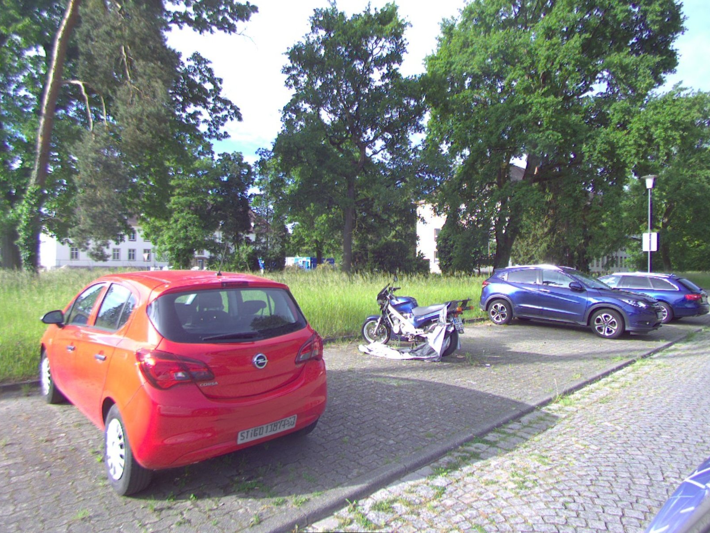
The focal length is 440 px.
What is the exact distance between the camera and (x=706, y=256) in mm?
67137

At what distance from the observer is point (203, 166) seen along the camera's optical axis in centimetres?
4868

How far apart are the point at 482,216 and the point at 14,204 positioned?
95.1 ft

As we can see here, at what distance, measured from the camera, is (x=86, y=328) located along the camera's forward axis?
12.6 feet

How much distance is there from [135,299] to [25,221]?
22.1m

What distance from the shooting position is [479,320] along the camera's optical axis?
12.3 meters

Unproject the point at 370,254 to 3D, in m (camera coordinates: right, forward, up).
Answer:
(1.34, 37.11, 1.01)

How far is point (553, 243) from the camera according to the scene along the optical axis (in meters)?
47.3

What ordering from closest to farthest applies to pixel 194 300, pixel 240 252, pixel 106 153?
1. pixel 194 300
2. pixel 106 153
3. pixel 240 252

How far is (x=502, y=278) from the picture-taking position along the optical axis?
1207 cm

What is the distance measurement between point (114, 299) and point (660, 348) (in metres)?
9.79

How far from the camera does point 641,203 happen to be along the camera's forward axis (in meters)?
54.6

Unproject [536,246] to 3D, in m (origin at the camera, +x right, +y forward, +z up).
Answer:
(20.22, 49.47, 2.18)

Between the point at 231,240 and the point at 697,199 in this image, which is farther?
the point at 697,199

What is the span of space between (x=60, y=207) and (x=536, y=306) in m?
24.0

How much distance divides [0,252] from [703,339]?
30.2 metres

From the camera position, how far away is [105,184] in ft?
61.4

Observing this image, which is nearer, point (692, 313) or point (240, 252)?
point (692, 313)

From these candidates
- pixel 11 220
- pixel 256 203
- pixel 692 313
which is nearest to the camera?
pixel 692 313

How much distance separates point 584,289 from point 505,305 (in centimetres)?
210

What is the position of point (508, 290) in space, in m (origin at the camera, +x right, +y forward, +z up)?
(4.08, 11.81, -0.62)

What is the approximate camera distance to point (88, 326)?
381 cm

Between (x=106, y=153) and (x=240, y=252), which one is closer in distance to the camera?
(x=106, y=153)
